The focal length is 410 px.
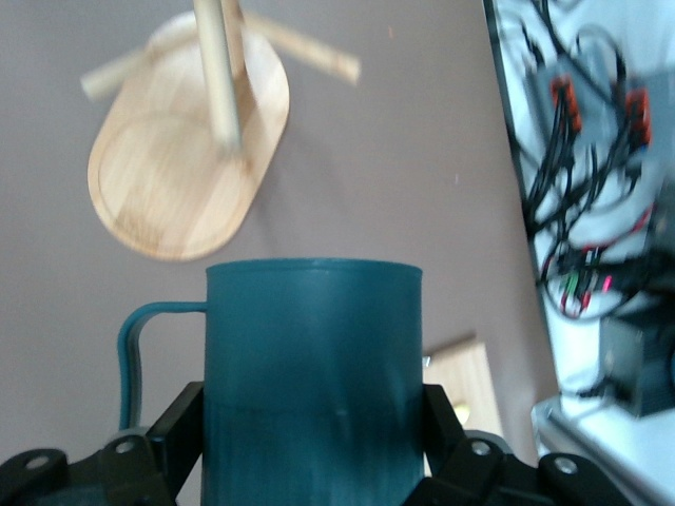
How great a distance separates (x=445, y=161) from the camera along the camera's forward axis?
421 millimetres

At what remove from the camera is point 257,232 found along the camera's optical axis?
1.300ft

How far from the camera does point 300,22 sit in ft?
1.195

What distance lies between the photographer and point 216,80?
19.1 cm

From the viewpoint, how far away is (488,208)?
17.34 inches

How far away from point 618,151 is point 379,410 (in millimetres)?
447

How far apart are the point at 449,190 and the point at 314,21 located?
0.208 metres

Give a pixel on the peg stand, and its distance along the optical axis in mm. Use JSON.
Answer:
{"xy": [179, 179], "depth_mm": 362}

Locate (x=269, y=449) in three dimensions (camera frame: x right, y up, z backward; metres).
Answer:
(-0.019, -0.052, -0.111)

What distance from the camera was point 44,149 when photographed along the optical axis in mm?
344

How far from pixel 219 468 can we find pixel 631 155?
50.0 centimetres

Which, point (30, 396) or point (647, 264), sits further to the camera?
point (647, 264)

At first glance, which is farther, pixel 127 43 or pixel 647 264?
pixel 647 264

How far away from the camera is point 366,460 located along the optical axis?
0.113 m

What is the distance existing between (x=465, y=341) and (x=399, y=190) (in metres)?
0.192

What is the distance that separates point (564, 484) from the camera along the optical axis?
0.306 ft

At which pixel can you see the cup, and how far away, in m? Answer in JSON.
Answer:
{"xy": [314, 370], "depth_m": 0.110}

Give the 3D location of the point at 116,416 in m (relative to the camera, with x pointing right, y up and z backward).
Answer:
(-0.224, -0.159, -0.405)

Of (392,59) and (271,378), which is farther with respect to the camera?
(392,59)
